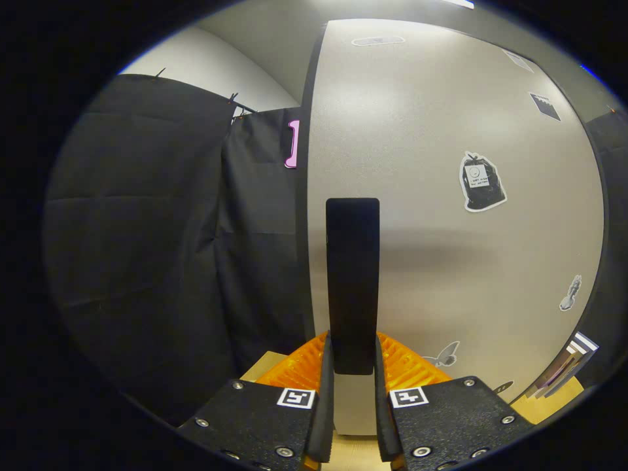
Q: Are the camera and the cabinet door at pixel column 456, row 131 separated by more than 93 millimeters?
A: Yes
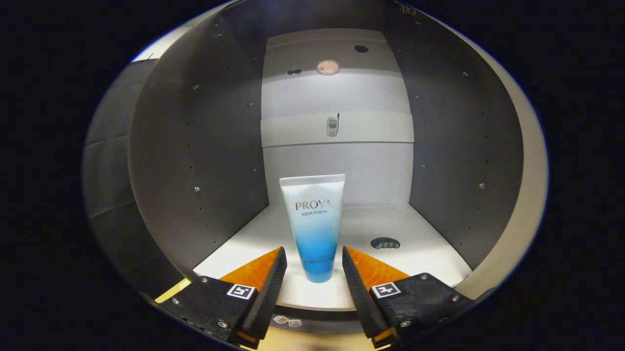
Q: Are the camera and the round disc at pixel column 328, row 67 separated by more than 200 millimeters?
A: Yes
